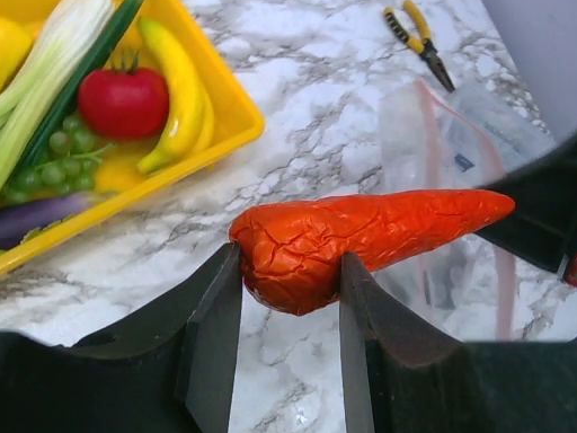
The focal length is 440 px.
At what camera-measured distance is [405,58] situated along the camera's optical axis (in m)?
0.65

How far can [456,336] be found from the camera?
53.4 cm

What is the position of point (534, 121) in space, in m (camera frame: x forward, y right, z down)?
(0.715, 0.413, -0.160)

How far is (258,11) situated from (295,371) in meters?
0.45

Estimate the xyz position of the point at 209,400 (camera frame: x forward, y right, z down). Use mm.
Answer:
(97, -17, 40)

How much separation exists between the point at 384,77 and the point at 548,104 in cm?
33.7

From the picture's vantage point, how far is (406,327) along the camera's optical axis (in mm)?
83

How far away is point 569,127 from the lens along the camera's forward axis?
72.4cm

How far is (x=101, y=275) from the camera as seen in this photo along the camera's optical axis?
41.7 cm

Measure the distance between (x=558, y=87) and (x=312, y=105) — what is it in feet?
1.51

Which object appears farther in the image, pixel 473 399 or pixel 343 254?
pixel 343 254

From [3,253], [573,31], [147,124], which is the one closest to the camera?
[3,253]

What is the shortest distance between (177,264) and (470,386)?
1.405 ft

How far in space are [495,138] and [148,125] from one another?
45.8 centimetres

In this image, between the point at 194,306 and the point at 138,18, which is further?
the point at 138,18

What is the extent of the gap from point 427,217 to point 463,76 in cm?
60.0

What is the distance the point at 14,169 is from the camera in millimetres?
377

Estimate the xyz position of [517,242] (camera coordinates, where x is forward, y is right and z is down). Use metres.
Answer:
(0.259, 0.138, 0.016)

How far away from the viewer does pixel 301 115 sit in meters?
0.55

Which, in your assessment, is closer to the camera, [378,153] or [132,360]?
[132,360]

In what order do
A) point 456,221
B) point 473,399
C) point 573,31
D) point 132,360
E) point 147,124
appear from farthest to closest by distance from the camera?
point 573,31
point 147,124
point 456,221
point 132,360
point 473,399

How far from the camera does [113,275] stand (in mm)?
420

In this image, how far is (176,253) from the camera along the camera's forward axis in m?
0.45
